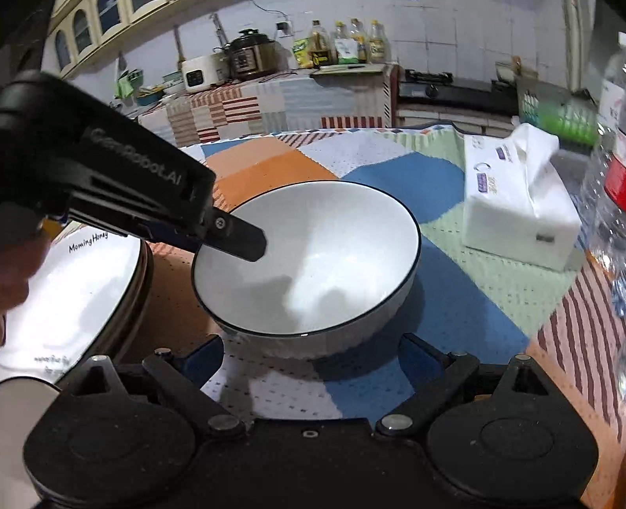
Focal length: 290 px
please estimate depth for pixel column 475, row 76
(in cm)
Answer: 112.1 centimetres
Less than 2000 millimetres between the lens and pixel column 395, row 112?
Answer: yes
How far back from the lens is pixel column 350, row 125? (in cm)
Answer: 111.6 centimetres
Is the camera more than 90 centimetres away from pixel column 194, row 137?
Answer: yes
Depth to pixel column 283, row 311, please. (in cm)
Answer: 17.5 centimetres
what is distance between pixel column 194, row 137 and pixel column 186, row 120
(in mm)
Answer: 101 millimetres
